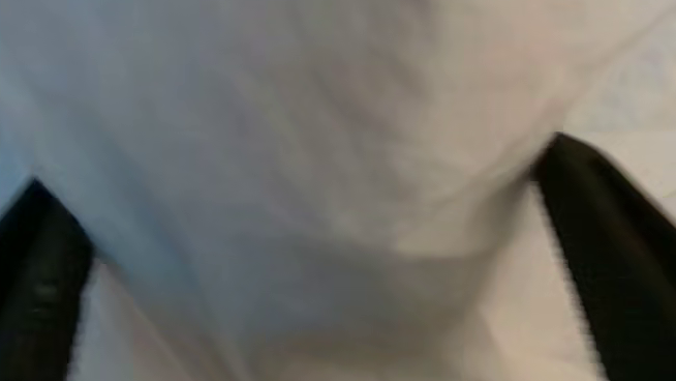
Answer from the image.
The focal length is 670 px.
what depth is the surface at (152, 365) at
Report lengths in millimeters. Approximately 138 millimeters.
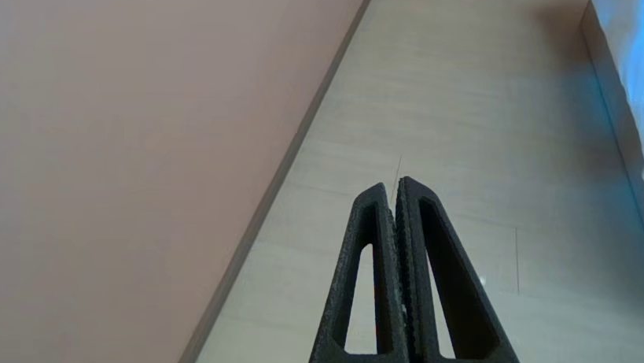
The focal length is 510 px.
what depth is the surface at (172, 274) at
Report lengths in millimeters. Approximately 731 millimeters.
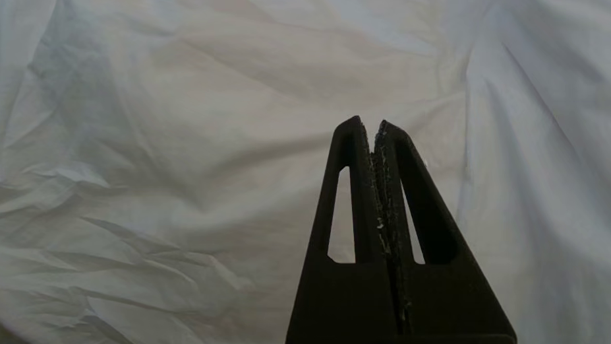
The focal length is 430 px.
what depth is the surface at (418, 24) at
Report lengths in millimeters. Approximately 382 millimeters.
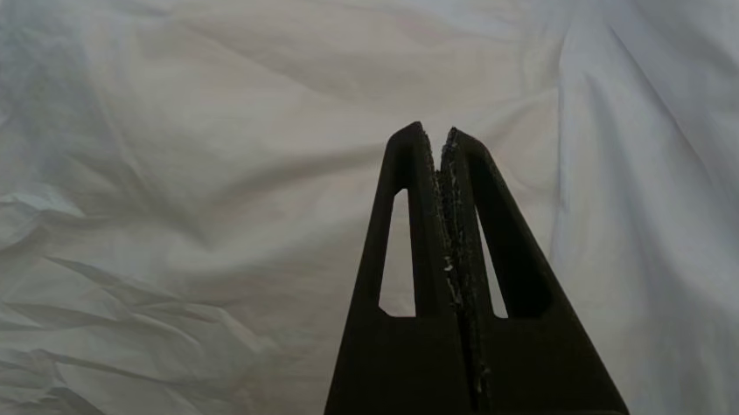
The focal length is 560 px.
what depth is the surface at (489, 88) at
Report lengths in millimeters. Approximately 321 millimeters.
